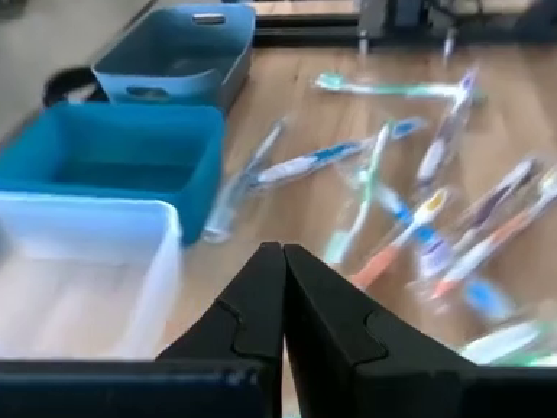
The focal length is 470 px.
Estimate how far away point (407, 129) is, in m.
0.49
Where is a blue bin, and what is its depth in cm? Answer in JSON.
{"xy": [180, 60], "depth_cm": 66.6}
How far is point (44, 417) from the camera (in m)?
0.04
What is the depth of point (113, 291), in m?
0.37
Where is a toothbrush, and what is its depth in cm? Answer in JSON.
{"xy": [551, 182], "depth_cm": 39.7}
